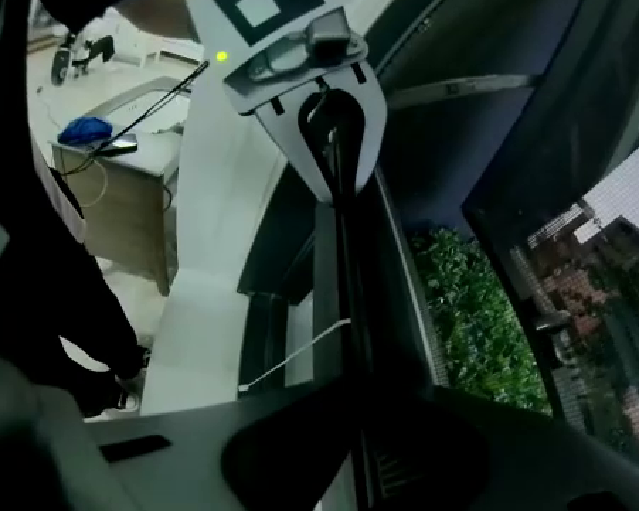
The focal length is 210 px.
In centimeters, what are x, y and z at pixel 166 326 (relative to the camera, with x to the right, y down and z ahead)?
(-50.9, 22.0, 62.7)

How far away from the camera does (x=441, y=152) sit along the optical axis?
14.81 inches

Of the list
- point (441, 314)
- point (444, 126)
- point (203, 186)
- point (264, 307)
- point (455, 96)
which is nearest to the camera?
point (455, 96)

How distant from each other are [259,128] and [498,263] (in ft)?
1.754

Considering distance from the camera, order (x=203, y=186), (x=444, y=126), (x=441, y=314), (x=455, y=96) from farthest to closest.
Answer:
(x=203, y=186), (x=441, y=314), (x=444, y=126), (x=455, y=96)

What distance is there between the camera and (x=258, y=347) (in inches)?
27.48

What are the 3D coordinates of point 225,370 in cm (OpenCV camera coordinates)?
(-31.1, 36.0, 62.4)

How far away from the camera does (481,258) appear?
0.610 m

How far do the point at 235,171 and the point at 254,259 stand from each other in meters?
0.293

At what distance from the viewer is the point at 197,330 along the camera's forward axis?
2.170ft

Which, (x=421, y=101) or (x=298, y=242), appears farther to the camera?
(x=298, y=242)

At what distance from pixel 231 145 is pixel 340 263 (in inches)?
16.41

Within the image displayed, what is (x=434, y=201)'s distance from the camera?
495 mm

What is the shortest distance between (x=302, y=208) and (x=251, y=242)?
221 mm

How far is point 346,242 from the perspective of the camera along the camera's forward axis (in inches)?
6.42

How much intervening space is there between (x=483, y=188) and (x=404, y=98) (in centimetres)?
26.4

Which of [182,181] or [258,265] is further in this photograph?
[258,265]

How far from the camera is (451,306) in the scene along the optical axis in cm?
44.1

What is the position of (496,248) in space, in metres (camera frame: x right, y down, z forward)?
(0.340, -0.019, 0.329)

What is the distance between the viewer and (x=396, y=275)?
0.442 ft

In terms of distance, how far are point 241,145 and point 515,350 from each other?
2.846ft

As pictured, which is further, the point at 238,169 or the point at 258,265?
the point at 258,265

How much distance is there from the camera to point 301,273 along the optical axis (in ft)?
2.368
